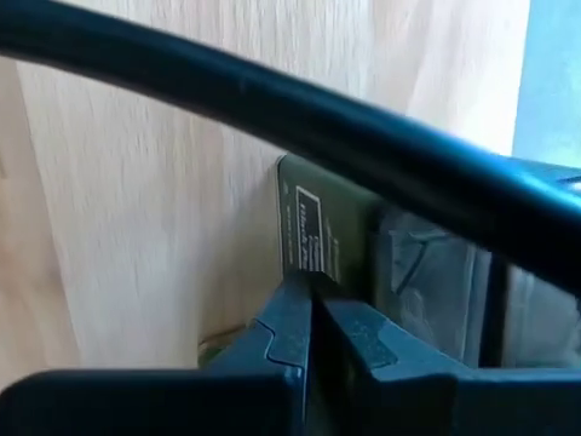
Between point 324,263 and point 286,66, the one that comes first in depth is point 324,263.
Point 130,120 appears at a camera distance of 13.8 cm.
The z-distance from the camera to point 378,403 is 5.5 cm.
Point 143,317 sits 15.9 cm from the camera.
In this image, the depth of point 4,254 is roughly 17.7 cm.
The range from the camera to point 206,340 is 16.8 cm.
